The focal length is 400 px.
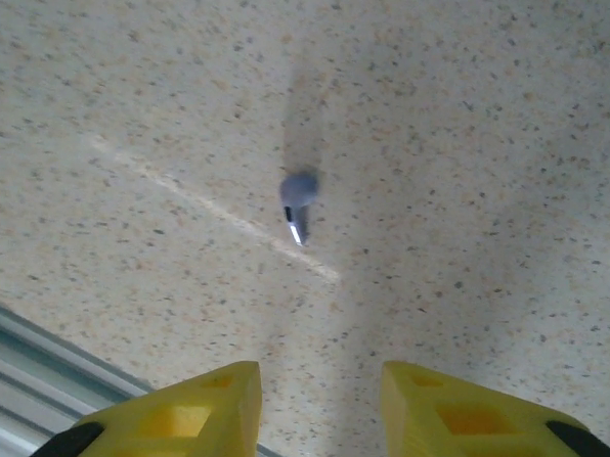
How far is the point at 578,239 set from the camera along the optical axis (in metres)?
0.171

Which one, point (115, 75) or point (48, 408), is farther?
point (48, 408)

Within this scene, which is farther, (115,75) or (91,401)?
(91,401)

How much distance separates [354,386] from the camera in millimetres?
216

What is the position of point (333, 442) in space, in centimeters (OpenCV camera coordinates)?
(1.7, 12.6, 23.3)

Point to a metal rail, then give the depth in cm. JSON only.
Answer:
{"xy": [46, 350], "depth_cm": 24.5}

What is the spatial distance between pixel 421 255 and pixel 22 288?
0.220m

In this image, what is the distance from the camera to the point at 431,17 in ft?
0.494

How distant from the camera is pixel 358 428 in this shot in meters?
0.226

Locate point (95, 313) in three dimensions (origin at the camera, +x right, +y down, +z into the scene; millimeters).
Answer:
(-118, 48, 226)

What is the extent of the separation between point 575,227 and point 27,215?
26.6cm

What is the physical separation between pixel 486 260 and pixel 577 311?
5.0 centimetres

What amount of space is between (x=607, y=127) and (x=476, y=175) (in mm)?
52

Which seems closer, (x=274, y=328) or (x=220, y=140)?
(x=220, y=140)

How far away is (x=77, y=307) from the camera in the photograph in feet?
0.745

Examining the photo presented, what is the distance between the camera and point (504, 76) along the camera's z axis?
15.4 cm

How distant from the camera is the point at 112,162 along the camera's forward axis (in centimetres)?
19.2

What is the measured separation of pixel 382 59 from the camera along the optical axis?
159 millimetres
